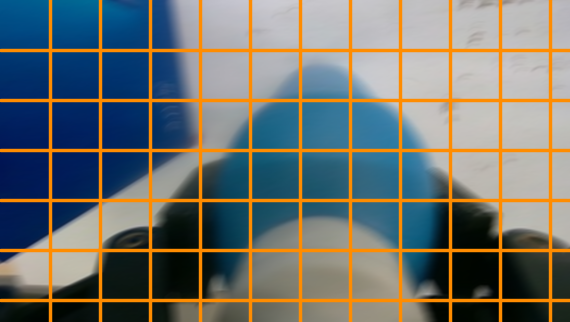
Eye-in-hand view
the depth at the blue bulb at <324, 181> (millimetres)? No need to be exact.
About 70 millimeters from the camera.

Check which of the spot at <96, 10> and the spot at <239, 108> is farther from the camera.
Looks like the spot at <239, 108>.

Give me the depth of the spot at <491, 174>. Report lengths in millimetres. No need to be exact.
Roughly 220 millimeters.

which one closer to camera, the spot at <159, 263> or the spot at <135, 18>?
It looks like the spot at <159, 263> is nearer.

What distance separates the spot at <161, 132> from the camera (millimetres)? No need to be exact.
Approximately 191 millimeters.

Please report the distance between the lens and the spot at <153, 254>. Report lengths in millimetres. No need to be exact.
Somewhere near 64 millimeters.

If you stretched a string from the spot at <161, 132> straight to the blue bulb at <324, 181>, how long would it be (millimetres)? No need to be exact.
It's about 151 millimeters.

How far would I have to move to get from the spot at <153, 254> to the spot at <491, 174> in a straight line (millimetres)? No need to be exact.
roughly 238 millimeters

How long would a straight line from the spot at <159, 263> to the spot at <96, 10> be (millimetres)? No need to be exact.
It's about 132 millimeters.

